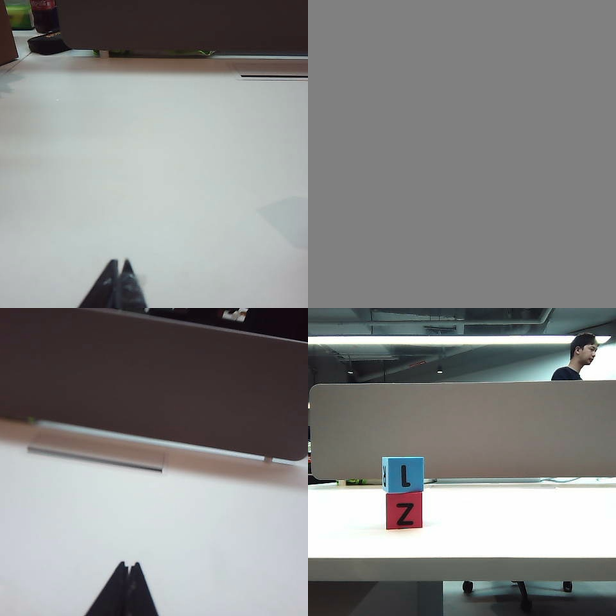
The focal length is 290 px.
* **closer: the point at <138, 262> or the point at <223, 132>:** point at <138, 262>
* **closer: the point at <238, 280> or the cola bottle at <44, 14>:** point at <238, 280>
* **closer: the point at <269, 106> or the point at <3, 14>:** point at <269, 106>
